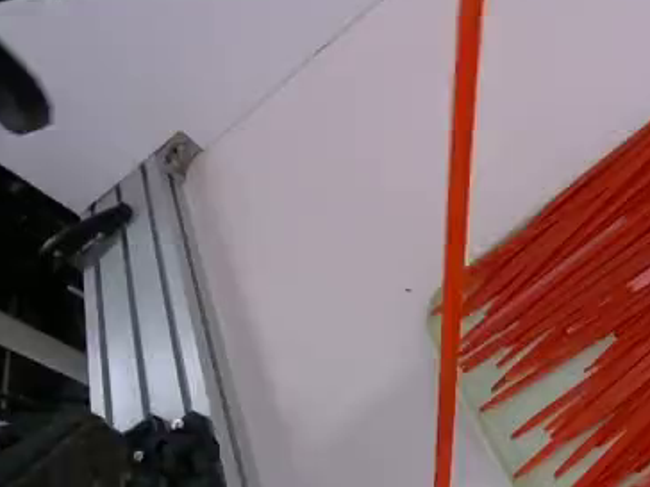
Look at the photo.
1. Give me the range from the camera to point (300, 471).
That's 20.5 inches.
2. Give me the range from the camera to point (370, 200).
That's 24.7 inches.
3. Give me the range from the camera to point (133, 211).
That's 31.5 inches.
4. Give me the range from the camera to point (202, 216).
That's 30.7 inches.
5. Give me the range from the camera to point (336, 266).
That's 24.0 inches.
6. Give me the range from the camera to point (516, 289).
That's 18.9 inches.
